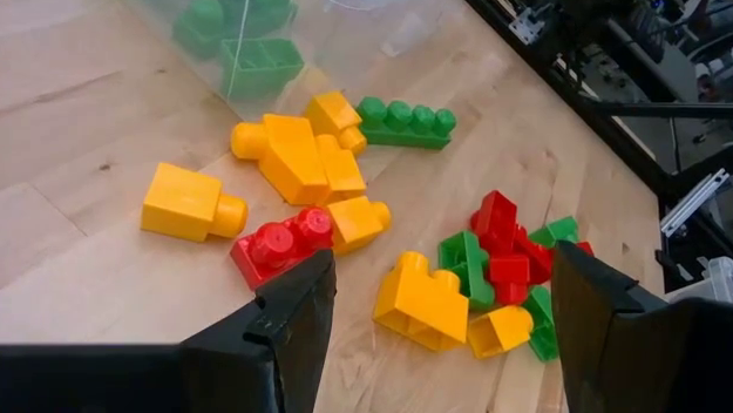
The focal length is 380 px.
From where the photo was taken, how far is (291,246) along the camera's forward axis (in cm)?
24.9

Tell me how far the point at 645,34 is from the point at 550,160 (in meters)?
0.82

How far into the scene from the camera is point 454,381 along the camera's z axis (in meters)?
0.29

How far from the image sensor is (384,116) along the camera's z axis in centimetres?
37.2

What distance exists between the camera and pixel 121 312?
21.0cm

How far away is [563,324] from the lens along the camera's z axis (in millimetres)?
88

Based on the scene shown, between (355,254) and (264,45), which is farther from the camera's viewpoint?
(355,254)

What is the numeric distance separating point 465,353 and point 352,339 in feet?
0.35

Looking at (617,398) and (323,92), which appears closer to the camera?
(617,398)

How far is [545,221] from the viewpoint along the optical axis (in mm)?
483

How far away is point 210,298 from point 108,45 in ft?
0.69

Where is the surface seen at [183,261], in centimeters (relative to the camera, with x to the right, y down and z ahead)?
(-11.5, 3.4, 24.0)

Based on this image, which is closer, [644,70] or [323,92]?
[323,92]

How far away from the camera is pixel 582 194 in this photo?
57.7cm

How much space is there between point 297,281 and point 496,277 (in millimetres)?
275

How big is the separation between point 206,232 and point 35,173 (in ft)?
0.33

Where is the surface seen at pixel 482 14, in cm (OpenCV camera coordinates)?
(22.4, -37.1, 73.2)

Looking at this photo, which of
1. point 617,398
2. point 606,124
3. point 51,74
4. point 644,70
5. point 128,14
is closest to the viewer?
point 617,398

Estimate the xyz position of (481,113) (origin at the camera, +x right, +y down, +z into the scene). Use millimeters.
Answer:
(162, -132, 537)

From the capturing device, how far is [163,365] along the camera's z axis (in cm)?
3.4

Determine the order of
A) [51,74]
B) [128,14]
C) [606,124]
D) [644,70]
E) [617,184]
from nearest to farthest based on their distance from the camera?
[51,74]
[128,14]
[617,184]
[606,124]
[644,70]

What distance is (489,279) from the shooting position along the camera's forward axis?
1.080ft

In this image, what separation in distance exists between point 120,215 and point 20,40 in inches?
5.65
